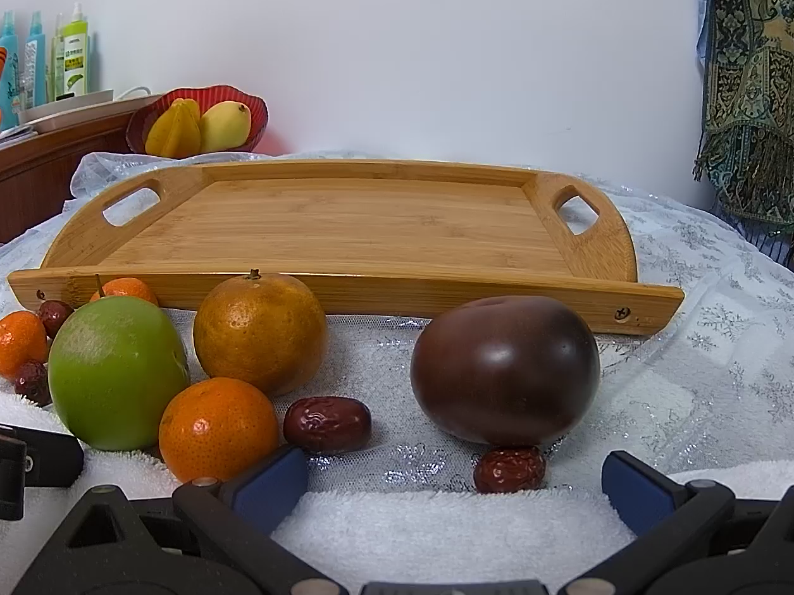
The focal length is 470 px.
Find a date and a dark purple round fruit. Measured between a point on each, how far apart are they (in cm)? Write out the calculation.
Date: pixel (510, 470), depth: about 14.4 cm
Dark purple round fruit: pixel (505, 368), depth: about 13.9 cm
Difference in the image plane: about 3.3 cm
Depth difference = 14.4 - 13.9 = 0.5 cm
Total distance = sqrt(difference in the image plane^2 + depth difference^2) = sqrt(3.3^2 + 0.5^2) = 3.3 cm
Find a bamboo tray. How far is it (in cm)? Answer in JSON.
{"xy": [346, 224], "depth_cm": 30.5}
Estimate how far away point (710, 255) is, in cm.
36.0
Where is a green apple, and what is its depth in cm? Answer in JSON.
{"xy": [115, 372], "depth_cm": 12.4}
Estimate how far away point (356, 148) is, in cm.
72.8
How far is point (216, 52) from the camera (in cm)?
62.7
